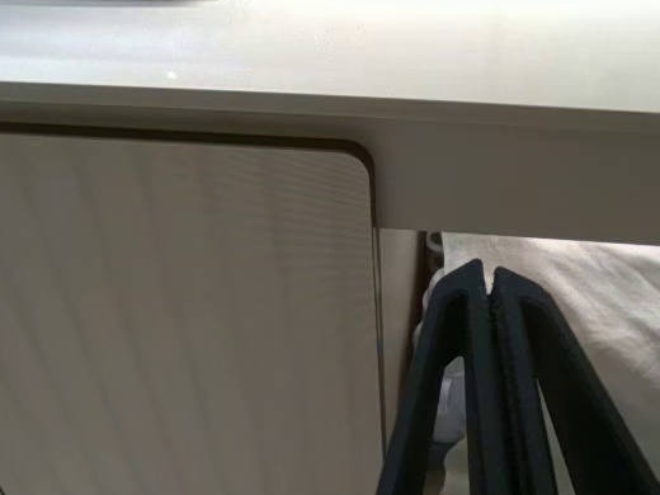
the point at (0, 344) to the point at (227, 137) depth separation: 16.9cm.
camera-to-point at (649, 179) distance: 52.6cm.
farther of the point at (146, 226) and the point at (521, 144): The point at (146, 226).
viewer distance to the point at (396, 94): 52.9cm.
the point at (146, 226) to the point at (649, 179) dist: 35.2cm.
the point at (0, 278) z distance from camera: 68.3cm.
